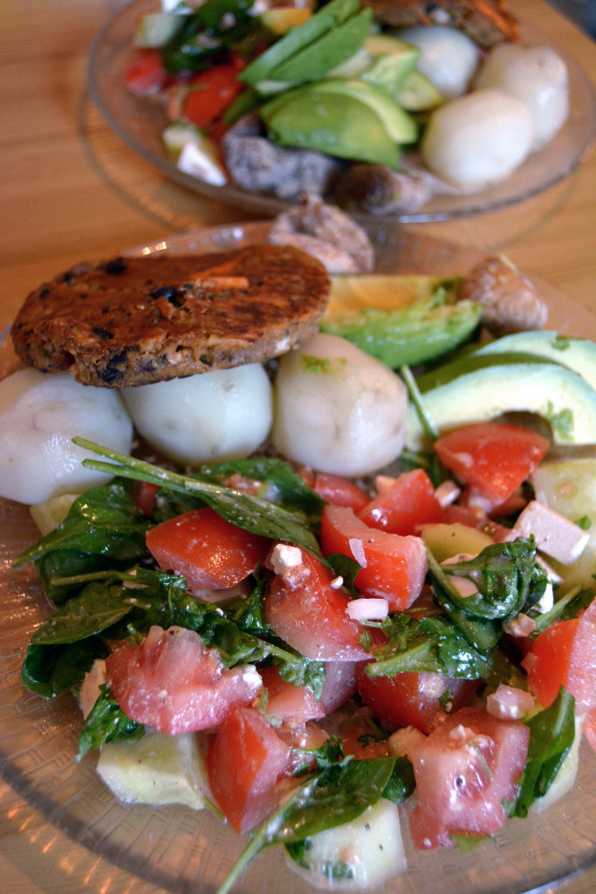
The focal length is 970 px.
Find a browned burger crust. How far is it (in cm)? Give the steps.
Position in the image: (173, 314)
Opposite edges: (14, 339), (328, 291)
Span in the image = sqrt((328 - 14)**2 + (339 - 291)**2) = 318 px
Physical span ~ 9.4 cm
Depth = focal length * physical span / span in the image = 970 * 9.4 / 318 = 28.7 cm
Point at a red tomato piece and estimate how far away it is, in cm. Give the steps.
Position in the image: (177, 682)
Opposite edges: (106, 670), (257, 693)
Span in the image = sqrt((257 - 106)**2 + (693 - 670)**2) = 153 px
Physical span ~ 3.8 cm
Depth = focal length * physical span / span in the image = 970 * 3.8 / 153 = 24.1 cm
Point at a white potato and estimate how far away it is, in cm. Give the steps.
Position in the image: (205, 413)
Opposite edges: (133, 420), (270, 408)
Span in the image = sqrt((270 - 133)**2 + (420 - 408)**2) = 138 px
Physical span ~ 4.4 cm
Depth = focal length * physical span / span in the image = 970 * 4.4 / 138 = 30.9 cm
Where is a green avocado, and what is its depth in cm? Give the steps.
Position in the image: (409, 328)
Opposite edges: (324, 330), (479, 319)
Span in the image = sqrt((479 - 324)**2 + (330 - 319)**2) = 155 px
Physical span ~ 5.5 cm
Depth = focal length * physical span / span in the image = 970 * 5.5 / 155 = 34.4 cm
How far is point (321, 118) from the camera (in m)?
0.427
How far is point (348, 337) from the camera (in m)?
0.338
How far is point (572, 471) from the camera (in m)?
0.309
